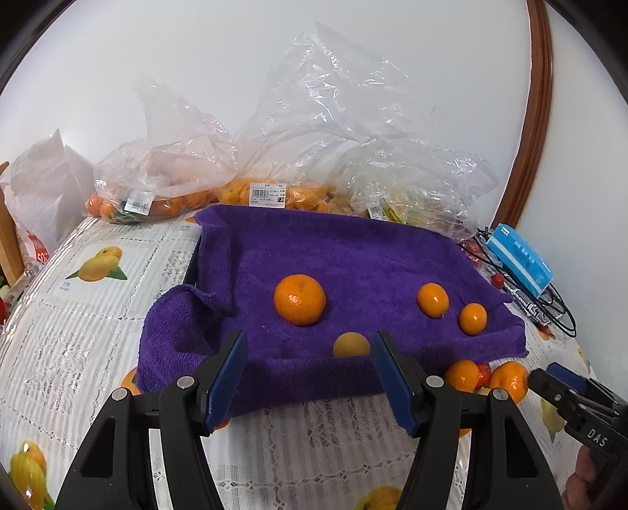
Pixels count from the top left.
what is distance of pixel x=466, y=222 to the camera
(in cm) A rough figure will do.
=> 30 centimetres
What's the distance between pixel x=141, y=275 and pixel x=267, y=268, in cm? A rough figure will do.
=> 13 centimetres
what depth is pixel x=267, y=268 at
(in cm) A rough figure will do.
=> 24 centimetres
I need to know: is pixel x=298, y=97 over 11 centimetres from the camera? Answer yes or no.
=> yes
